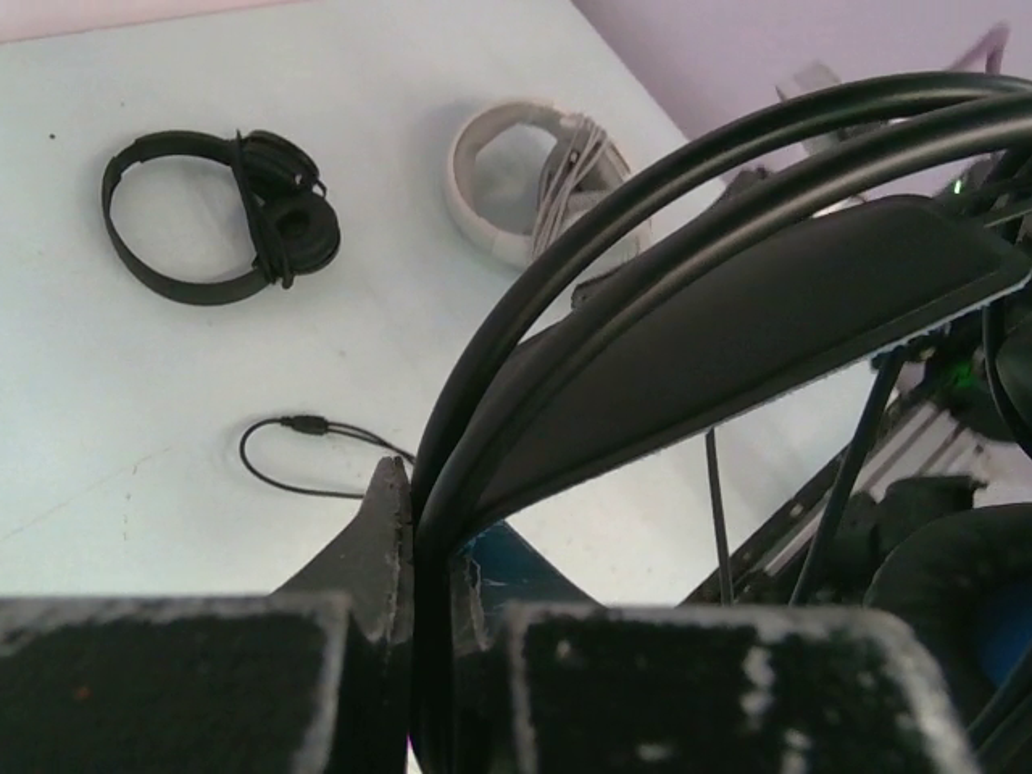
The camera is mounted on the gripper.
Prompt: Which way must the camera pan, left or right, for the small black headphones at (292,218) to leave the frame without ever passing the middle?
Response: right

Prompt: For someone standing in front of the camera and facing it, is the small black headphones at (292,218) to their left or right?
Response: right

